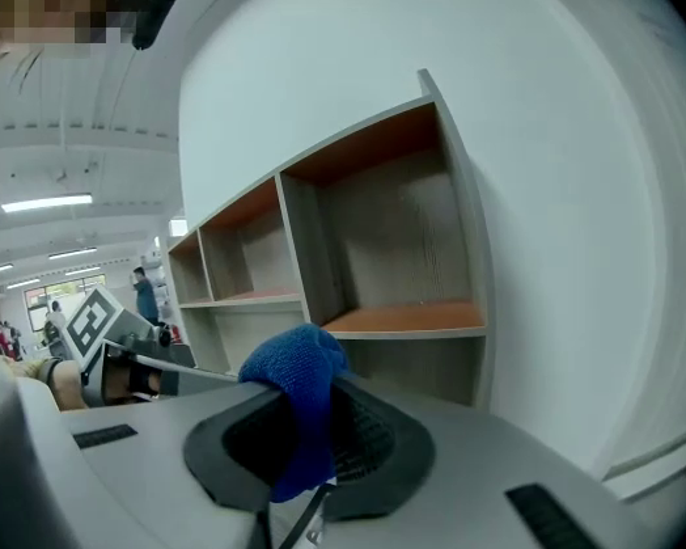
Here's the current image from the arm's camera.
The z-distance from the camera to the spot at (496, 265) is 307 millimeters.
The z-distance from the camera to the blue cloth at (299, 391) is 86 millimeters.
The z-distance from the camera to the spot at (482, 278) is 212 millimeters.
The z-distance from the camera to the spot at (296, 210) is 315 millimeters.
